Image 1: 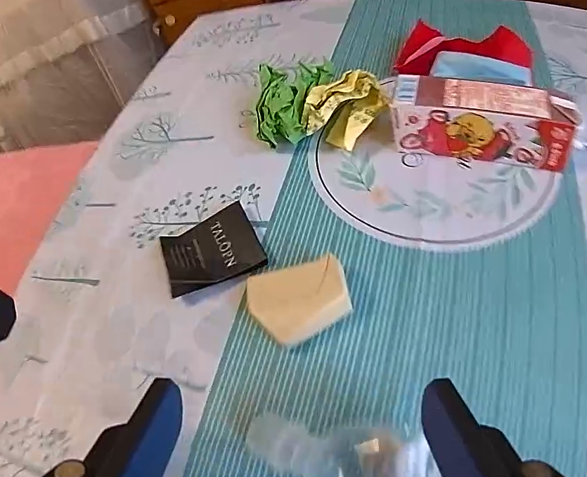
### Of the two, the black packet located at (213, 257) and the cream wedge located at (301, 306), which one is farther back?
the black packet

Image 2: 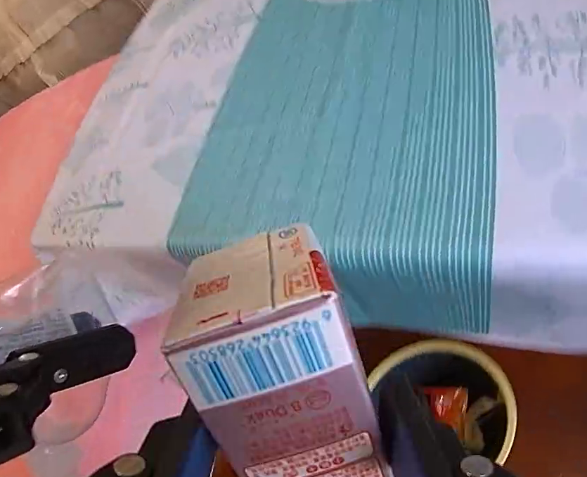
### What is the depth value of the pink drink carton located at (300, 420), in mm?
~90 mm

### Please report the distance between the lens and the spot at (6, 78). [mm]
~1644 mm

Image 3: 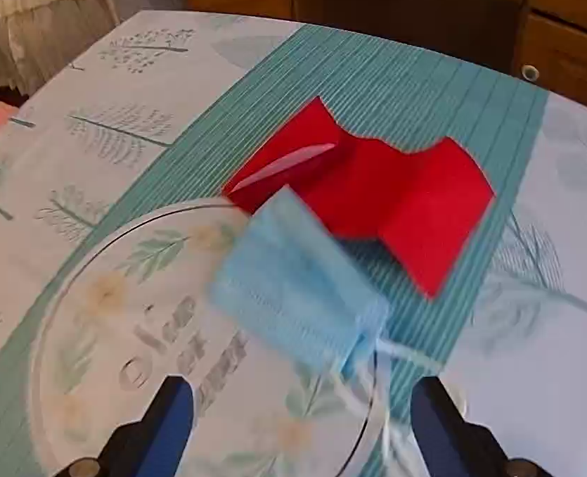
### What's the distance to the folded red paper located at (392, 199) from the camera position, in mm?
~217 mm

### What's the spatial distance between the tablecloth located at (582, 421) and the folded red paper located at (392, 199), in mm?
~150 mm

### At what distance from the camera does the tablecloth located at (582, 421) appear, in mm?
~159 mm

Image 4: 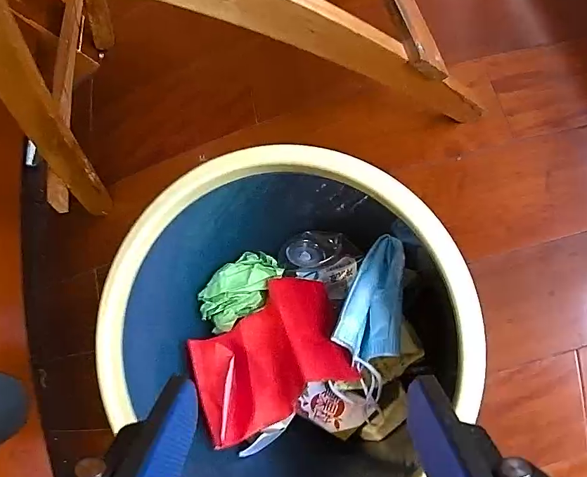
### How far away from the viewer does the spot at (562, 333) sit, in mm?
~382 mm

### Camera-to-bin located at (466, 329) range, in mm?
~194 mm

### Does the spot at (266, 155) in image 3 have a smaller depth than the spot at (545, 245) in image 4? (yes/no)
yes

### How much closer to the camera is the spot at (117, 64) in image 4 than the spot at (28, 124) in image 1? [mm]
722 mm

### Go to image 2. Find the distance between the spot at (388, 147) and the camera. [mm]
~268 mm

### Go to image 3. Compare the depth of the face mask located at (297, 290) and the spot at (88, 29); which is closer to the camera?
the face mask located at (297, 290)

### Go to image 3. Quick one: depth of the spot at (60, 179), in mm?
~306 mm

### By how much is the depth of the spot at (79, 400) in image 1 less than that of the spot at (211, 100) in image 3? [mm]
61 mm

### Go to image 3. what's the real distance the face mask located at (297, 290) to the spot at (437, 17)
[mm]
~753 mm

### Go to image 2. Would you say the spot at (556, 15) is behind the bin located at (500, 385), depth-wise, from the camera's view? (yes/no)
no

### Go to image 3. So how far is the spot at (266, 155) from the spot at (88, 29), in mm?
~1236 mm

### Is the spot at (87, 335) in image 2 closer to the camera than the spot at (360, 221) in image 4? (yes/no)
yes

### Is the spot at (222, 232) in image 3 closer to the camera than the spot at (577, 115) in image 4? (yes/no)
yes

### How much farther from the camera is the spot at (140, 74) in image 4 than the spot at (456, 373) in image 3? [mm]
429 mm

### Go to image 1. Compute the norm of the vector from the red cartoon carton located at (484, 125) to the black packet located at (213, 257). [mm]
~213 mm

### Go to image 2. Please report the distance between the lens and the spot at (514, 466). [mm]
~642 mm

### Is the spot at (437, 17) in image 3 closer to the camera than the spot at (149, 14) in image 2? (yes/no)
no

